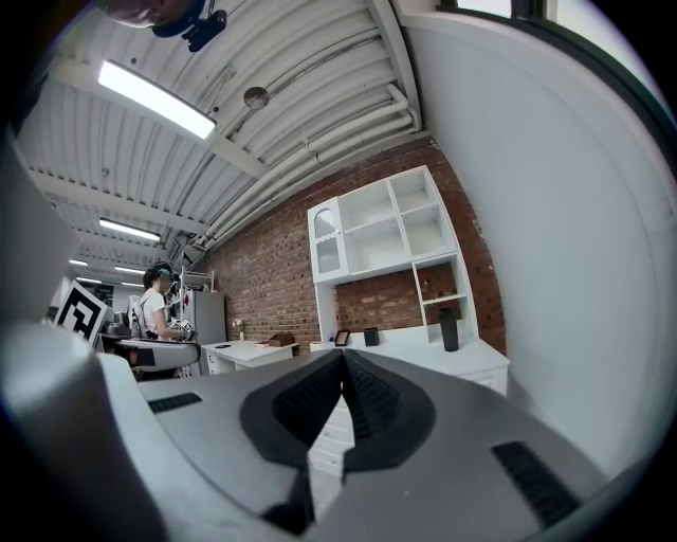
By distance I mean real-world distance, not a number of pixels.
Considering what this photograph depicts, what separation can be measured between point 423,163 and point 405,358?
156.5cm

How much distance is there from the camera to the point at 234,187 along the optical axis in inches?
76.31

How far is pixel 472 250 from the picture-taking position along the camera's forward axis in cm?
97.5

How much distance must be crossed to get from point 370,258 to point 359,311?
17.68 inches

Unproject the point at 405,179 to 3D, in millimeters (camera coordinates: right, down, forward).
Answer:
(462, -672, 1020)

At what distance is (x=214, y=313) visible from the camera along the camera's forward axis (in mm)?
2091

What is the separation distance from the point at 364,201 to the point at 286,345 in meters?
1.513

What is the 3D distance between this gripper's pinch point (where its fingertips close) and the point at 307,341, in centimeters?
156.5

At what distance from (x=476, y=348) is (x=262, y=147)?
2503mm

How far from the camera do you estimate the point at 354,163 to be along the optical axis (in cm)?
154.4

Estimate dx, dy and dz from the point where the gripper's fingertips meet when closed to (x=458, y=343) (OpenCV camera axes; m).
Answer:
(0.617, 0.321, 0.581)

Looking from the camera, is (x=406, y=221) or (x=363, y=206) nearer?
(x=406, y=221)

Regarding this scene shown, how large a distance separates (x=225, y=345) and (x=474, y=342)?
7.632 ft

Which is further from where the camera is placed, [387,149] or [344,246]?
[387,149]

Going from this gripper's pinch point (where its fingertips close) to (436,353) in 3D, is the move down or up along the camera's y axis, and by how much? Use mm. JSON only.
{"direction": "down", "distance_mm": 337}

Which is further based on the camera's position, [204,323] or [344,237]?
[204,323]

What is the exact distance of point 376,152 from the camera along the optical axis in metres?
1.444

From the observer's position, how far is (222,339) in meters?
2.114

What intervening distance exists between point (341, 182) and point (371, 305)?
1.294 meters

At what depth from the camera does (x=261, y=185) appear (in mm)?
1571

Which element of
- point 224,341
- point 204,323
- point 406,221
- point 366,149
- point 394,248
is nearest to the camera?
point 406,221

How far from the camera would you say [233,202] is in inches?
87.29

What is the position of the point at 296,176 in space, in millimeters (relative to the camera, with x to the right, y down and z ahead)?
(-495, -1053, 1569)

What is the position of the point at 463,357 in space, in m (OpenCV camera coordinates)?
(0.510, 0.356, 0.526)

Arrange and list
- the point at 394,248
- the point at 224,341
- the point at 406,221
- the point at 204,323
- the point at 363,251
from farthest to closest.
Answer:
the point at 224,341, the point at 204,323, the point at 363,251, the point at 394,248, the point at 406,221

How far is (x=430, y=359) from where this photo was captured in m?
0.612

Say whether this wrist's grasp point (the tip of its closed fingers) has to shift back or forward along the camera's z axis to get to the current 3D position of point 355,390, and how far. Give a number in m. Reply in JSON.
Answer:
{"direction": "back", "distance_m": 0.019}
